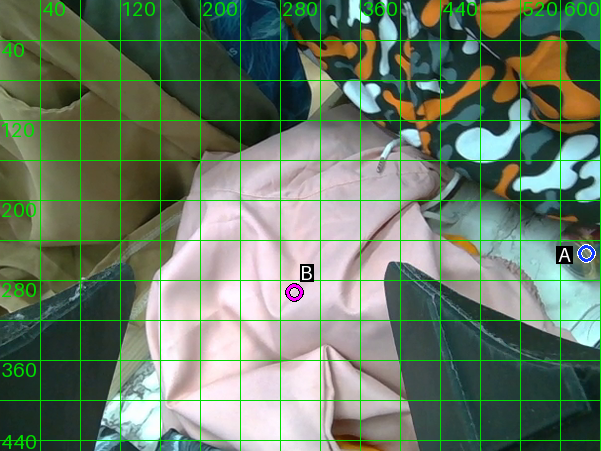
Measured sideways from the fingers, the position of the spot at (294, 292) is 16 mm to the right.
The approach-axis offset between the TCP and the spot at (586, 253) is 106 mm.
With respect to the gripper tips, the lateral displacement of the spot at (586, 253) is 243 mm to the right.
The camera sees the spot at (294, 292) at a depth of 304 mm.
